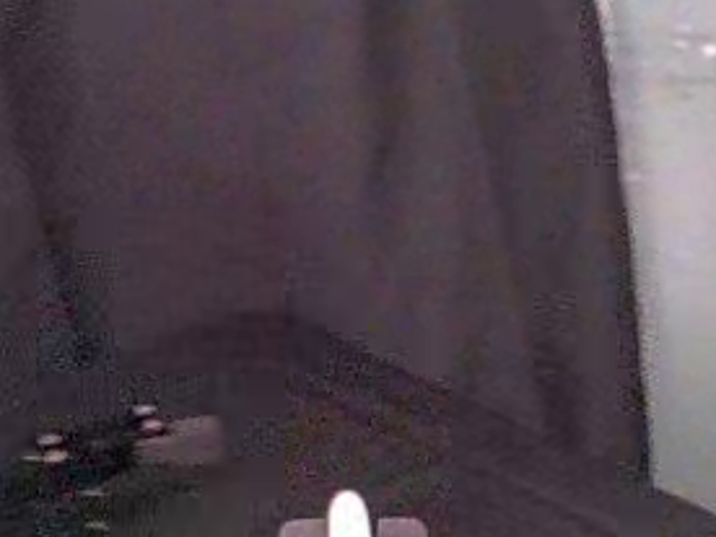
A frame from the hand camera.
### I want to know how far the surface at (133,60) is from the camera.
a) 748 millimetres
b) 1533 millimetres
a) 748 millimetres

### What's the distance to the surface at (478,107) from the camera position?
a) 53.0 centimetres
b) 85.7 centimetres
b) 85.7 centimetres

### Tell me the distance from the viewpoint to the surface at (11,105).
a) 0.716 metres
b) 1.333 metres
a) 0.716 metres

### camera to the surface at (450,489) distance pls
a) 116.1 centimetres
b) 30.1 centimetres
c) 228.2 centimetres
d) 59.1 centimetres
d) 59.1 centimetres

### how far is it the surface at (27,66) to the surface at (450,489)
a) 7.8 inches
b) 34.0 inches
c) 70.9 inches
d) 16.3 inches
d) 16.3 inches

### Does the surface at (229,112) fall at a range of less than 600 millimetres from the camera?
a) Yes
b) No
b) No

